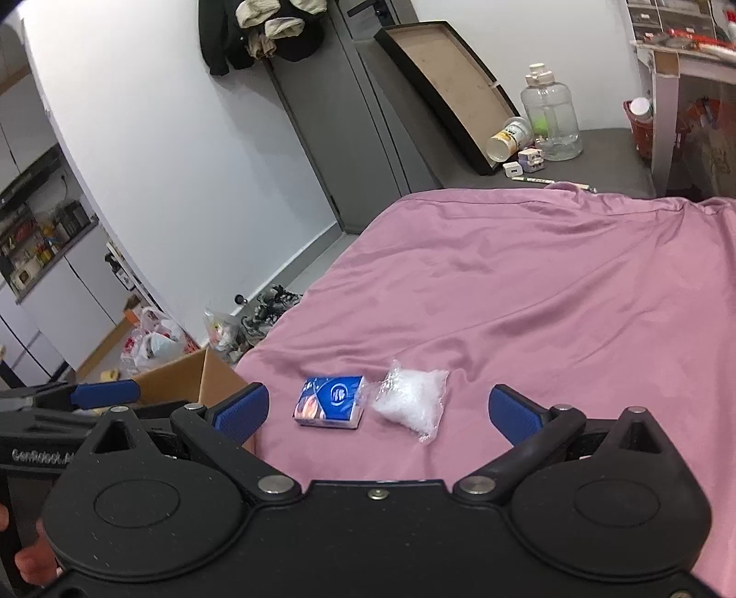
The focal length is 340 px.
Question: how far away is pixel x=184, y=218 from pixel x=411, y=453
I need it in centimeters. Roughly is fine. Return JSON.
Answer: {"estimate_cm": 127}

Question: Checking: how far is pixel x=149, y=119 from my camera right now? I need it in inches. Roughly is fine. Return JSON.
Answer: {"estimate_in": 37}

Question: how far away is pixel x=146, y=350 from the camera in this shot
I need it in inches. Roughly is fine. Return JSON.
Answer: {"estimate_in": 44}

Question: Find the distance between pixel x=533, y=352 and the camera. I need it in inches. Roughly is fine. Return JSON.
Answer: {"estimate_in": 12}

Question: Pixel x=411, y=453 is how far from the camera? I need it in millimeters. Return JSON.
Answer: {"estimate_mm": 271}

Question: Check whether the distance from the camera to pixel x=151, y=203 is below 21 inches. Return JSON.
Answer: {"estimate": false}

